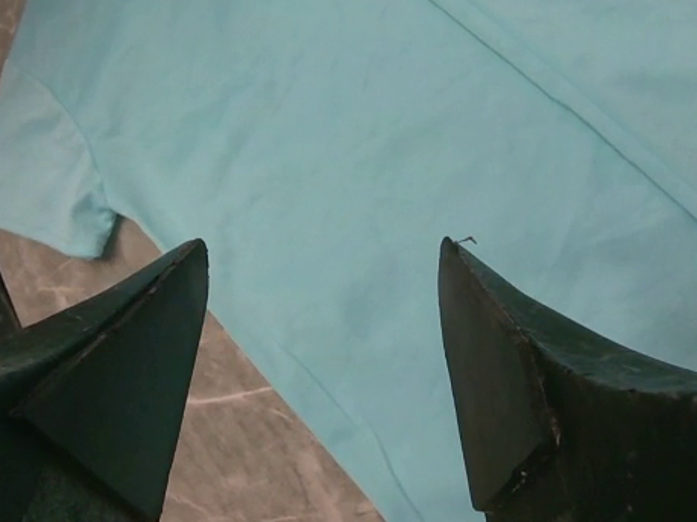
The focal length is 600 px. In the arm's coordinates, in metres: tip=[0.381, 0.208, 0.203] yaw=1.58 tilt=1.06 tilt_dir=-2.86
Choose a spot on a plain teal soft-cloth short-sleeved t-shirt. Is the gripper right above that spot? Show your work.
Plain teal soft-cloth short-sleeved t-shirt: at (321, 49)
Where the gripper would land: (484, 256)
Error right in the picture ≈ -0.096 m
Error up in the picture ≈ 0.127 m
Picture right, in the arm's axes = (cos(yaw), sin(yaw)) = (cos(1.58), sin(1.58)) = (-0.009, 1.000)
Picture up, in the arm's axes = (-sin(yaw), cos(yaw)) = (-1.000, -0.009)
Move = error right × picture right + error up × picture up = -0.096 × (-0.009, 1.000) + 0.127 × (-1.000, -0.009) = (-0.126, -0.097) m
Target = tip + move = (0.381, 0.208) + (-0.126, -0.097) = (0.255, 0.111) m
Length of the move = √((-0.126)² + (-0.097)²) = 0.159 m
Lined up (within 0.02 m)? 0.159 ≥ 0.02, so no
